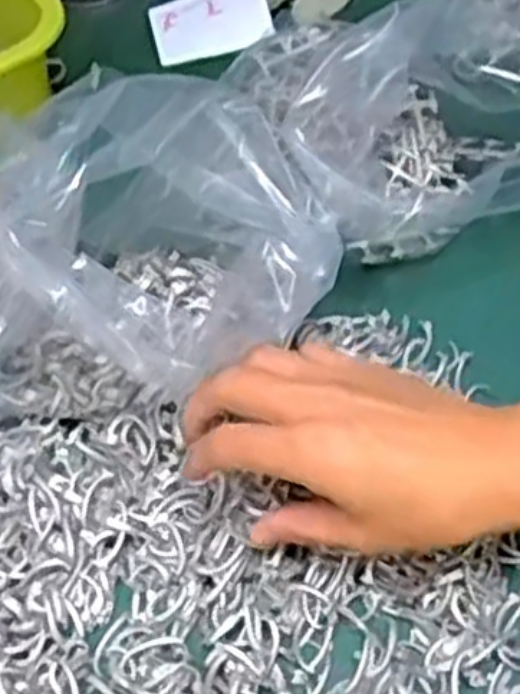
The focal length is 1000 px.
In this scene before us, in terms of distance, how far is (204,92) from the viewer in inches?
17.85

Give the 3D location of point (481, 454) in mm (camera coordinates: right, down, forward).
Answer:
(79, 39, 352)

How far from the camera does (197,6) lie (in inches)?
26.18

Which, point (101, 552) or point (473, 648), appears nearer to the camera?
point (473, 648)

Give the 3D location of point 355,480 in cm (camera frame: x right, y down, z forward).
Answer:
(3.5, 4.9, 36.0)

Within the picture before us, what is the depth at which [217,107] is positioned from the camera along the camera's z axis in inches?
17.87

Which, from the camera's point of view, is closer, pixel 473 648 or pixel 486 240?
pixel 473 648

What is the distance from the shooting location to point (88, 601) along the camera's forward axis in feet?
1.417

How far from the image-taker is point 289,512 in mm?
397

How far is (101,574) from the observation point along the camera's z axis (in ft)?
1.428

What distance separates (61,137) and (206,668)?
228 millimetres

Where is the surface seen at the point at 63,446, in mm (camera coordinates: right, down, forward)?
(-93, 48, 484)

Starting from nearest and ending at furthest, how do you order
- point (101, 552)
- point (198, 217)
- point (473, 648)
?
point (473, 648), point (101, 552), point (198, 217)

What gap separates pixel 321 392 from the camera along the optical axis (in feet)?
1.258

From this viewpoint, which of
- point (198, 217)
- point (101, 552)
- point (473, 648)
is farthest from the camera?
point (198, 217)

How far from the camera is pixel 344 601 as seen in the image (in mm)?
412

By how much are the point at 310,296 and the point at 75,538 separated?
149 millimetres

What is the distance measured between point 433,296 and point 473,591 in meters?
0.163

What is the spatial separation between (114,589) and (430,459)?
16.4 centimetres

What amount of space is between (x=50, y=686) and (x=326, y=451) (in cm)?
15.7

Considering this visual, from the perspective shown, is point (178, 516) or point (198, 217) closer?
point (178, 516)

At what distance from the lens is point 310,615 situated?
16.17 inches

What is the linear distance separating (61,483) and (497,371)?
21.2 cm
